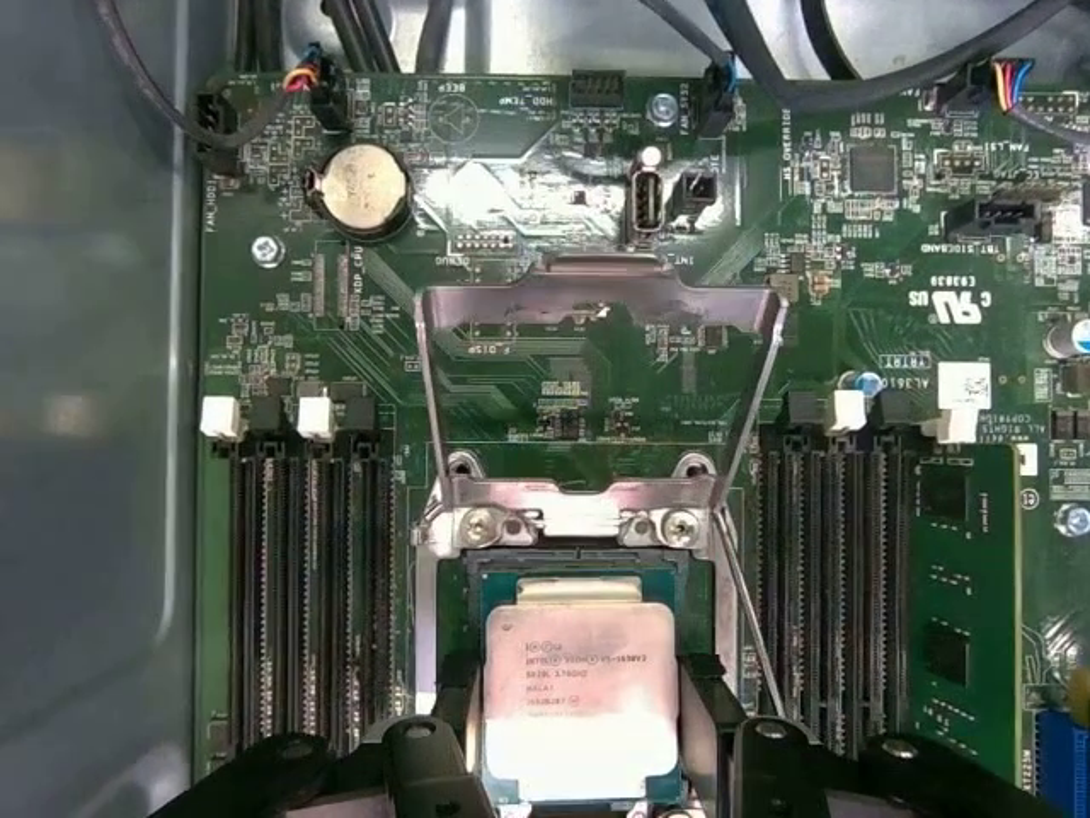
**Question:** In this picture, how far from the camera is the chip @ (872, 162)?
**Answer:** Estimated at 16 cm.

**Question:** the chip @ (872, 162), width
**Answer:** About 1 cm, judging by the image.

